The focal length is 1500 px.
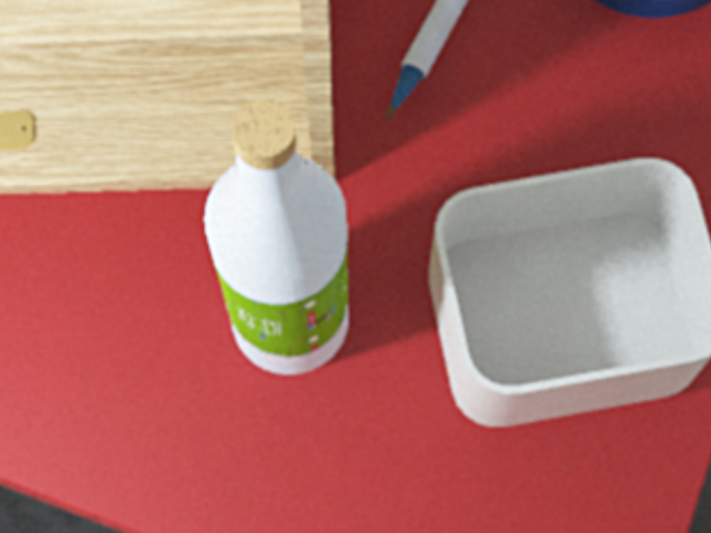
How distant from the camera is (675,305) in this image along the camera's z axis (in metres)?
0.986

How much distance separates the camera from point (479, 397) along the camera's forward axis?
0.909m

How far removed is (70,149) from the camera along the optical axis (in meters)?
1.011

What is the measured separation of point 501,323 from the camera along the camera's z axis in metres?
0.982

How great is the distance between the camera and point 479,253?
3.274 ft

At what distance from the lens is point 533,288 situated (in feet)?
3.248
